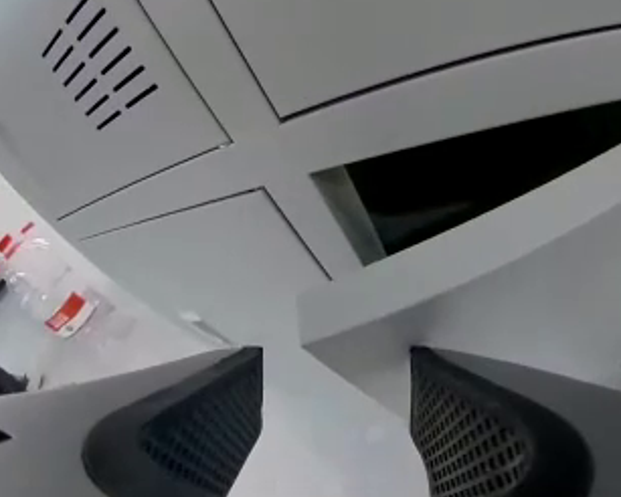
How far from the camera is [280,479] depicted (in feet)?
1.74

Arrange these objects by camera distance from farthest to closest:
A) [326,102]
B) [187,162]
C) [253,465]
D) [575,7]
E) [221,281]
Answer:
1. [253,465]
2. [221,281]
3. [187,162]
4. [326,102]
5. [575,7]

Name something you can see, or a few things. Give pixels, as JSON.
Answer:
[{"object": "door", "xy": [607, 235]}]

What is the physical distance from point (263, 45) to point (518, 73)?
101mm

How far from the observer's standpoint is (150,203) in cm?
20.8

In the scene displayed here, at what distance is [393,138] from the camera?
4.94 inches

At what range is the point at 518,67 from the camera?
0.09 meters

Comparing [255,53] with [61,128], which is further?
[61,128]

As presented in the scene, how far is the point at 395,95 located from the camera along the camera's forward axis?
110 millimetres

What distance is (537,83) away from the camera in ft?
0.29

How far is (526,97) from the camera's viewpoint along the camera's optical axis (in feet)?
0.31

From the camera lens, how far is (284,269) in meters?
0.23

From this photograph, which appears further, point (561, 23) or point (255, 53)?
point (255, 53)

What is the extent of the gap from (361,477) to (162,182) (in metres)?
0.55

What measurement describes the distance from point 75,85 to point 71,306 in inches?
39.46

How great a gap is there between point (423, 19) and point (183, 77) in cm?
10.8

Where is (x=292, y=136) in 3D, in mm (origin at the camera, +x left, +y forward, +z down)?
(9, 137, -52)

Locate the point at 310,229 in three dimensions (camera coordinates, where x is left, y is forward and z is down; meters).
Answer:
(0.000, 0.188, -0.012)
